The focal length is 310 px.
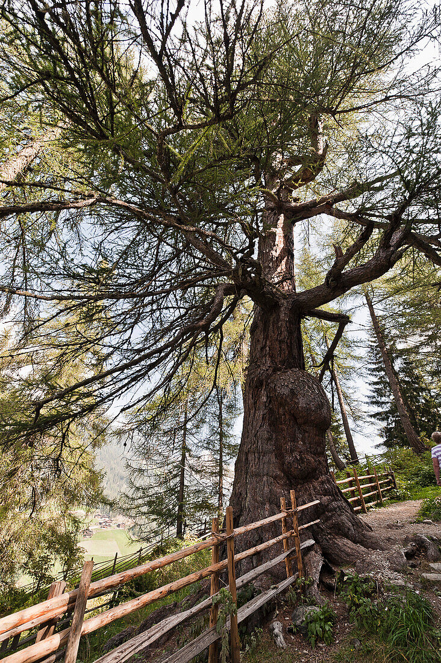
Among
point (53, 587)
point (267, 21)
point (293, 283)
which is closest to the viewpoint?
point (53, 587)

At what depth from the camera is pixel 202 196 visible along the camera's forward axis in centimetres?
256

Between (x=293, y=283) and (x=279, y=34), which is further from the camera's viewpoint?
(x=293, y=283)

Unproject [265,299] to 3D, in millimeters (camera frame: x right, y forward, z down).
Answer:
(693, 4680, -482)

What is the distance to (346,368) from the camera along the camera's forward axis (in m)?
13.6

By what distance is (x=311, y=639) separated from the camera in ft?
8.85

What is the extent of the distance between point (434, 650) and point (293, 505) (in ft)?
5.11

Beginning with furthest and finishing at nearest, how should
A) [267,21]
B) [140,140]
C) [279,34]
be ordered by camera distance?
1. [267,21]
2. [279,34]
3. [140,140]

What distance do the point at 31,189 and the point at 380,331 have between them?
43.4 feet

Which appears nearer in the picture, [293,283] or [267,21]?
[267,21]

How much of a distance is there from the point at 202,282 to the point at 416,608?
173 inches

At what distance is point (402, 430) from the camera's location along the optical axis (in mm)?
17609

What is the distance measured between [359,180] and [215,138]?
180cm

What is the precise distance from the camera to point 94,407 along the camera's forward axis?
394cm

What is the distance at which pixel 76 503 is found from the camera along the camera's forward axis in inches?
313

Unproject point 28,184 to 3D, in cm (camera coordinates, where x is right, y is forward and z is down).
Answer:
(-143, 229, -110)

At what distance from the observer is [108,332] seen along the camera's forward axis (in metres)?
4.24

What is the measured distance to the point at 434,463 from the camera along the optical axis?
4.80 m

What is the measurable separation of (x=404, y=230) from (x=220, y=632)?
4314mm

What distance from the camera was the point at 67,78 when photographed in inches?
73.5

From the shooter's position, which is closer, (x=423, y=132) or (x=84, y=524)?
(x=423, y=132)

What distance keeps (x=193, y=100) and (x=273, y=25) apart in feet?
4.29

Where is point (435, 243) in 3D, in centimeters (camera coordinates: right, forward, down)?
(268, 383, -110)
